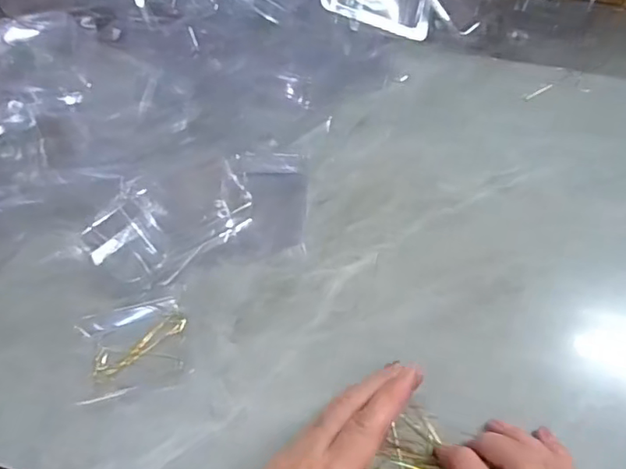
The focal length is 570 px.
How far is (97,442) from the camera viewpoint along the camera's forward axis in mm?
364

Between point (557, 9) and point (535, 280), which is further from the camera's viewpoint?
point (557, 9)

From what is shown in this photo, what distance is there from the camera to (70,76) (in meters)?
0.458

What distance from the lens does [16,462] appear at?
0.361m

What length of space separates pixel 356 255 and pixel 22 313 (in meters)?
0.247

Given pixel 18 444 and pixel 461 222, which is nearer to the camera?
pixel 18 444

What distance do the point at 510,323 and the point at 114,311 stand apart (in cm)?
28.2

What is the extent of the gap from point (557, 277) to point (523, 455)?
0.144 metres

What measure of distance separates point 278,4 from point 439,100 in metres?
0.167

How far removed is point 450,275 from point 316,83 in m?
0.214

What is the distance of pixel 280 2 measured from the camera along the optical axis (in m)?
0.498

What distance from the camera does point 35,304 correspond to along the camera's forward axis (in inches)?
16.48

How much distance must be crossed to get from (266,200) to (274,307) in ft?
0.304

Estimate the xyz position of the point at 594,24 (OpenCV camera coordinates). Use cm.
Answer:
(28.1, -21.0, 56.0)

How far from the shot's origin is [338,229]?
1.459ft

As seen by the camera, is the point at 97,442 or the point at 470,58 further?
the point at 470,58

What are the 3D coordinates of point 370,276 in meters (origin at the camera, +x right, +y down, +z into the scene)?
(0.043, 0.032, 0.422)

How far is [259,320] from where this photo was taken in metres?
0.408

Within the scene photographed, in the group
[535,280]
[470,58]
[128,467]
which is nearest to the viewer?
[128,467]

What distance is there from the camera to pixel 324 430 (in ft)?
1.018

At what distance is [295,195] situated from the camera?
18.18 inches

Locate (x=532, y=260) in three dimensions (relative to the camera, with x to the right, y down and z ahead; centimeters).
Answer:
(16.6, 2.0, 42.2)

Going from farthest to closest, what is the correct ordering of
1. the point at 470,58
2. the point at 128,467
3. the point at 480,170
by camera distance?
the point at 470,58 > the point at 480,170 > the point at 128,467
